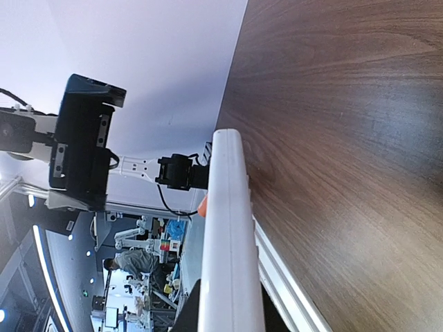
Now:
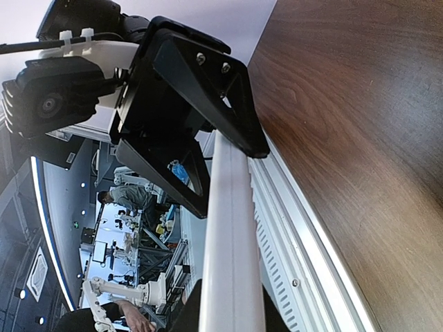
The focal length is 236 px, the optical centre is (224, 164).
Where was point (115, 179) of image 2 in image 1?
[116, 244]
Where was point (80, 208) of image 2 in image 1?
[88, 277]
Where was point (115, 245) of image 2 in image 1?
[127, 310]
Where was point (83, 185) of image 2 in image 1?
[88, 253]
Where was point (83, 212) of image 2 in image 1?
[91, 281]
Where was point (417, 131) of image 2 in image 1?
[338, 156]
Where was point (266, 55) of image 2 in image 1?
[229, 112]
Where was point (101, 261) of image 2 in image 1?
[114, 326]
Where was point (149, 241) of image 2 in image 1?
[162, 303]
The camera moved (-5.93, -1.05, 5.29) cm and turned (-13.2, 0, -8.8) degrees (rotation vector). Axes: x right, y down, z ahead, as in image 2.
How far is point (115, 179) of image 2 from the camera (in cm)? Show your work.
Match in image 1: (116, 244)
Lens distortion: too large to triangulate
Depth by eye ≈ 131.7 cm
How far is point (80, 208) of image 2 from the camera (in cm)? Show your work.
Match in image 1: (88, 277)
Lens distortion: too large to triangulate
Depth by eye ≈ 436.7 cm
